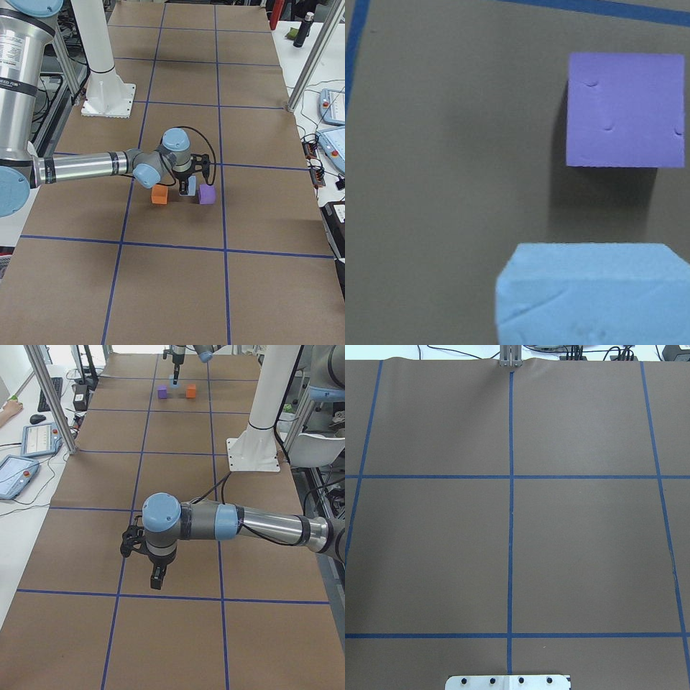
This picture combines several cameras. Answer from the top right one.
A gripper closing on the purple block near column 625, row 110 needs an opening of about 0.057 m.
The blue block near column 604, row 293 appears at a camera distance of 0.114 m.
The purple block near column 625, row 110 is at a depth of 0.205 m.
